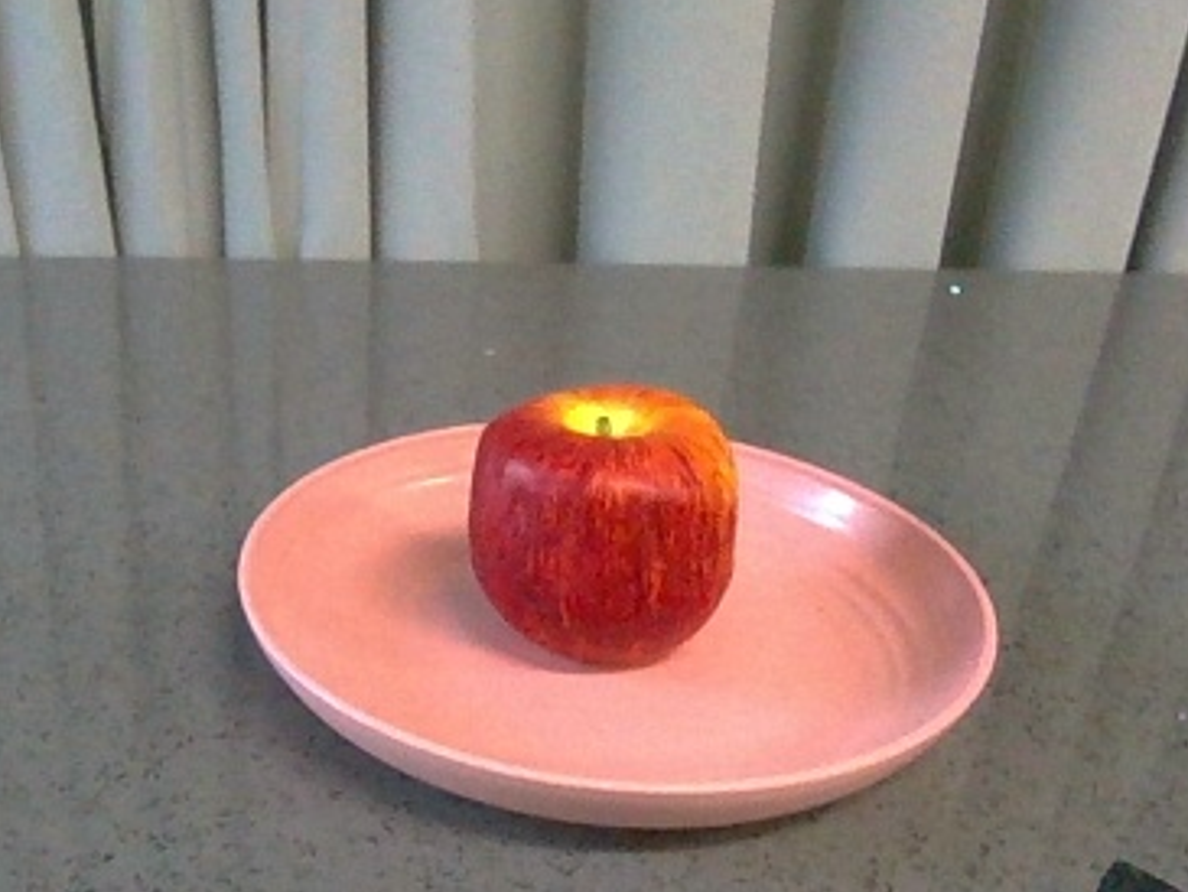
Measure how far the plate at (844, 655) and the apple at (607, 486) are from each other. Use mm. Format: JSON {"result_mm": 90}
How wide do my fingers need to spread to hold the apple at (607, 486)? Use mm. Format: JSON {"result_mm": 66}
